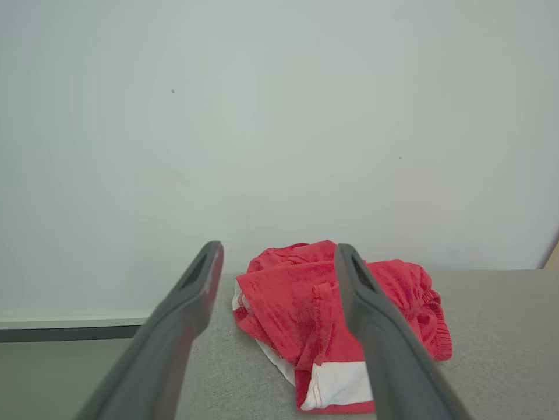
The clothing at [289, 303] is it farther from camera than the spot at pixel [534, 67]? Yes or no?
Answer: No.
Which is at less depth: the spot at pixel [492, 399] or the spot at pixel [324, 78]?
Answer: spot at pixel [492, 399]
What depth would a depth sensor at the camera report for the spot at pixel [106, 303]? Report lengths in cm. Digits only.
Answer: 66.2
what's the real distance the spot at pixel [85, 95] to the spot at pixel [492, 399]
Report lengths in cm. Digits only.
Answer: 74.0
How far is the spot at pixel [85, 95] from where the picture was taken? Report lengths in cm. Digits only.
Answer: 51.7
